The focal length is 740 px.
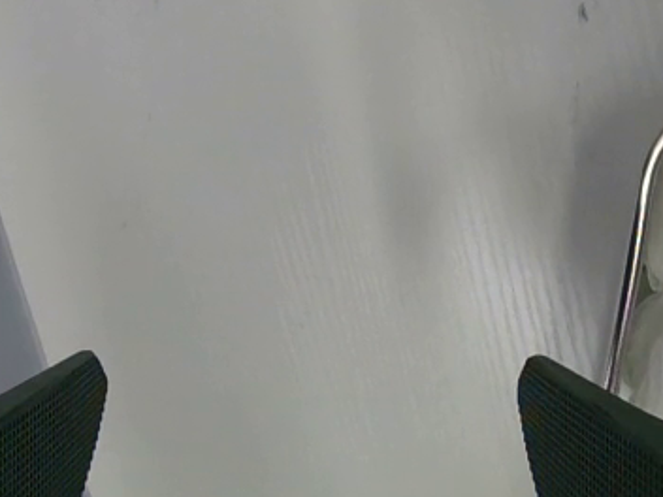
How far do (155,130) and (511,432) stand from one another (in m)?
0.20

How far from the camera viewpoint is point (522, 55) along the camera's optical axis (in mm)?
272

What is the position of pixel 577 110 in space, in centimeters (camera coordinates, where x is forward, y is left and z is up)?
(27.0, -8.9, 5.0)

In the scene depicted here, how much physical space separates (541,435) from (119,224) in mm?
258

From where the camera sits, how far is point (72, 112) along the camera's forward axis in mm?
342

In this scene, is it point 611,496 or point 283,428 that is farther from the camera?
point 283,428

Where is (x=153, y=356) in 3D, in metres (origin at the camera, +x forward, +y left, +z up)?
(0.357, 0.087, -0.053)

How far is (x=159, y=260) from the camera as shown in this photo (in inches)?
13.55

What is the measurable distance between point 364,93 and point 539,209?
82mm

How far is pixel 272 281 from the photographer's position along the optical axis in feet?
1.07

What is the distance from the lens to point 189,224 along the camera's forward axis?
33.4cm

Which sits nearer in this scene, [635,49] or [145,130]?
[635,49]

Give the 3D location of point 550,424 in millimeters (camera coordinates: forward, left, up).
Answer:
(129, -38, -31)

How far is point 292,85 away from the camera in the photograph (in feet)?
1.00

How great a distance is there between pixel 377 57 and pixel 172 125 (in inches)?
3.86

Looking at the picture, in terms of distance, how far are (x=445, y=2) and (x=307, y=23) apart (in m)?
0.06

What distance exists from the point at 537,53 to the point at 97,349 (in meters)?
0.25

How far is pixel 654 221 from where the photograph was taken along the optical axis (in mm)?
234

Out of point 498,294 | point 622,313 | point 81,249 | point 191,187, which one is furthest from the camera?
point 81,249

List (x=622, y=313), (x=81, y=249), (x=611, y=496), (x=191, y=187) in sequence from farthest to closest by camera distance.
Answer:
(x=81, y=249) > (x=191, y=187) > (x=622, y=313) > (x=611, y=496)

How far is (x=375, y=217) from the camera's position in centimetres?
30.4

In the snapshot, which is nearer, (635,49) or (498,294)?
(635,49)

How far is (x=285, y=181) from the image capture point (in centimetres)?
31.4
